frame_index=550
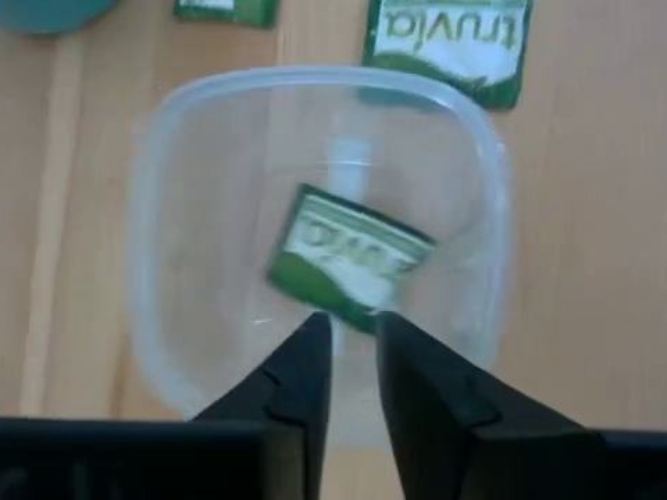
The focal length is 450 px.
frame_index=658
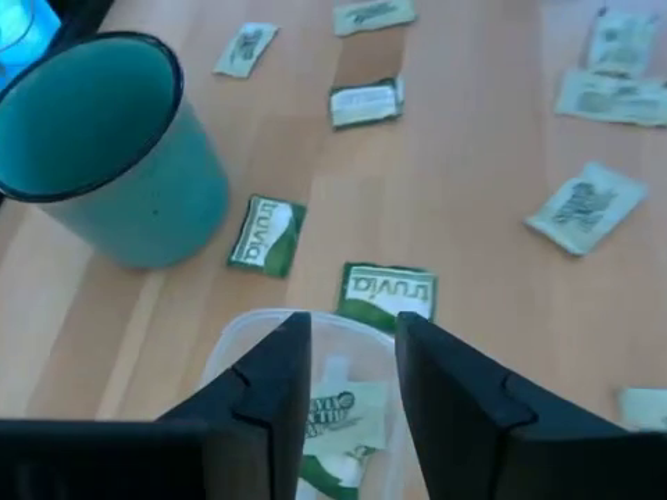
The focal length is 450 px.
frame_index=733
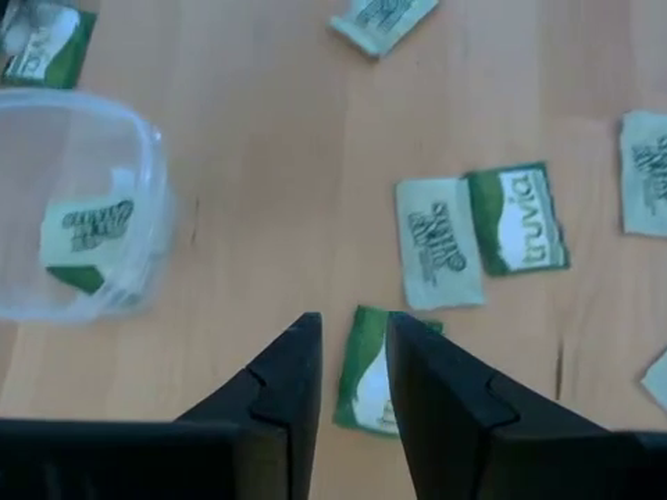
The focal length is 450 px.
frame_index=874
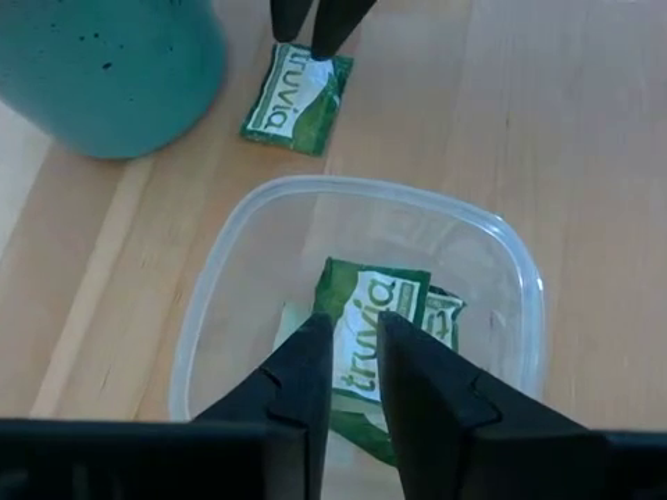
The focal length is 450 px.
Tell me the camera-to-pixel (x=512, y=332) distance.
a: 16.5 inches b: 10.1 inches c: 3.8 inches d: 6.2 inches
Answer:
d
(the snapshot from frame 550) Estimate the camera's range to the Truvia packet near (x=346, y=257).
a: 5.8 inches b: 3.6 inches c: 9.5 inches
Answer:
a
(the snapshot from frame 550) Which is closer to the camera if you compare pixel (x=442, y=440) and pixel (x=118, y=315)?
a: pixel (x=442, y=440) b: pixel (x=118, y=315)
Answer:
a
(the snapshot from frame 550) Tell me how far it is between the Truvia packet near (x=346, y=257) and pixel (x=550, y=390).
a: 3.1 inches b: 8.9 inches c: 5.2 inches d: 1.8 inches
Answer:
a
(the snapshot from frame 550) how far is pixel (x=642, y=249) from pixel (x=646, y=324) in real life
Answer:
0.9 inches
